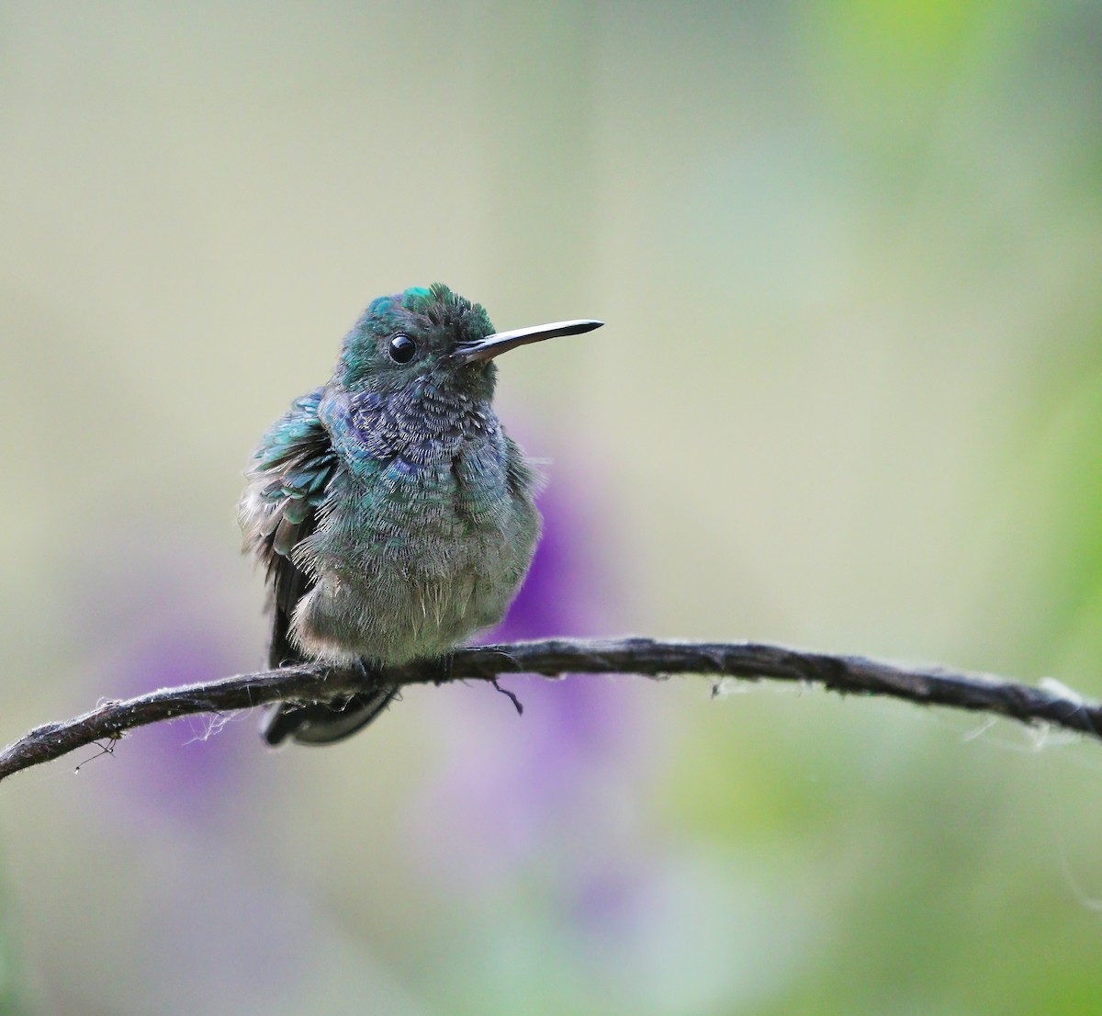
The hummingbird measures 36 mm across.
The hummingbird appears at a camera distance of 194 mm.
